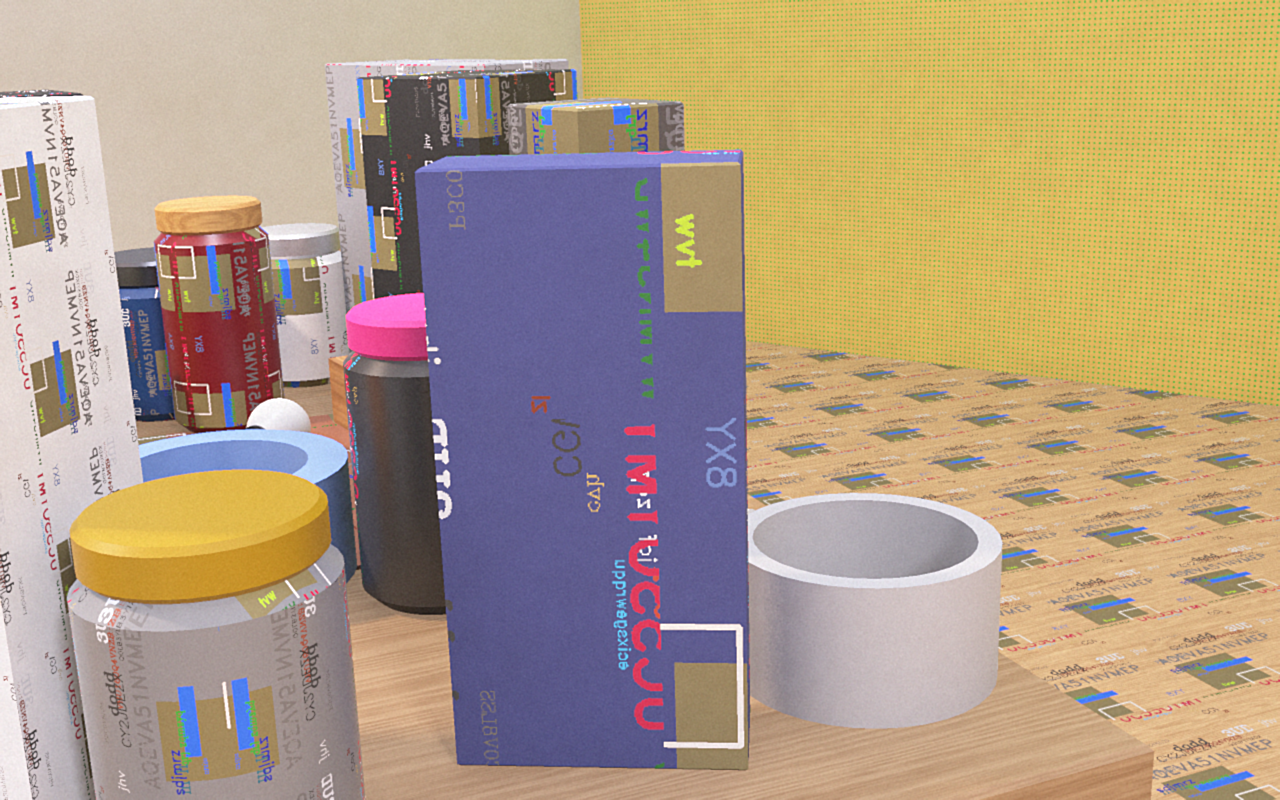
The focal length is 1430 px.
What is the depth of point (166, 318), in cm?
79.0
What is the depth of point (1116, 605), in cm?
237.4
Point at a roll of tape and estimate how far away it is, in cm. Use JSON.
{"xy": [872, 625], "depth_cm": 44.6}
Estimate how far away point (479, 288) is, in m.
0.400
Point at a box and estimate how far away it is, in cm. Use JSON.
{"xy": [591, 454], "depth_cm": 41.0}
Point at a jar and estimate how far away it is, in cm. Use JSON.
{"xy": [217, 310], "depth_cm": 77.8}
